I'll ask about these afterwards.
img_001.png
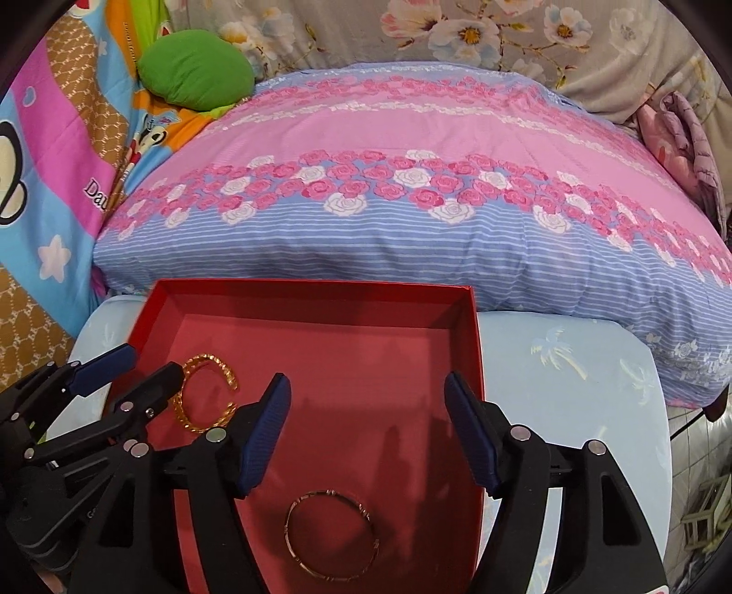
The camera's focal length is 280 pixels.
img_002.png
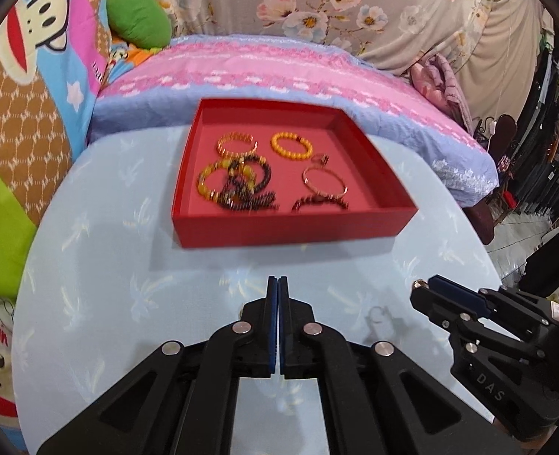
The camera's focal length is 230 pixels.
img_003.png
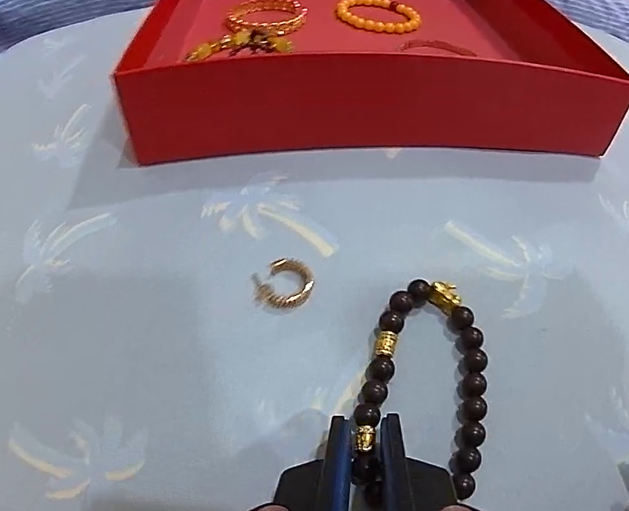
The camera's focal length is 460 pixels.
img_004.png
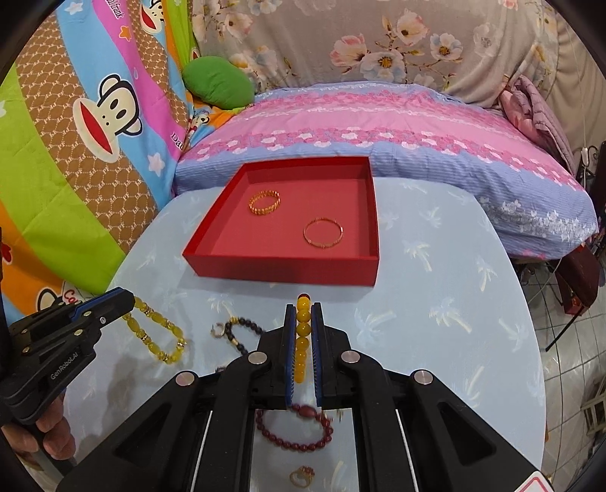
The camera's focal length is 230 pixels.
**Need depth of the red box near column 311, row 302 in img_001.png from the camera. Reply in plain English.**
Close to 18.7cm.

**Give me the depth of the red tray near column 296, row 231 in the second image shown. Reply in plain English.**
About 20.3cm.

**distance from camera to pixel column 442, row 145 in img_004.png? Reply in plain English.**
Looks like 43.4cm.

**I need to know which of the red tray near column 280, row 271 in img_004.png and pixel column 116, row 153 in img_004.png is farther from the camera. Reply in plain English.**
The farther one is pixel column 116, row 153 in img_004.png.

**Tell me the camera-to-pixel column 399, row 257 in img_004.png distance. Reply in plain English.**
Close to 28.3cm.

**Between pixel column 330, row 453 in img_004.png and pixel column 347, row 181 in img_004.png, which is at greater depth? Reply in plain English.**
Pixel column 347, row 181 in img_004.png is the farther one.

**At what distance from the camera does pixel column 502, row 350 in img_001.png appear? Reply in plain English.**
18.5cm or so.

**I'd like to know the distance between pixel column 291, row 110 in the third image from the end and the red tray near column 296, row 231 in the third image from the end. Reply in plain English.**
Roughly 24.2cm.

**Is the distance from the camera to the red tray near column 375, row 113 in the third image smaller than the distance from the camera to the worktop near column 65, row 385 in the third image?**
No

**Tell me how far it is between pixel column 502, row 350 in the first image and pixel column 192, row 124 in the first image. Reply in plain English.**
Close to 69.8cm.

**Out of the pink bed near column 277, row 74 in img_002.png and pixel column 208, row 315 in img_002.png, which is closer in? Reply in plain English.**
That would be pixel column 208, row 315 in img_002.png.

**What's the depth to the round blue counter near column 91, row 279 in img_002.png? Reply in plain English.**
It's 15.9cm away.

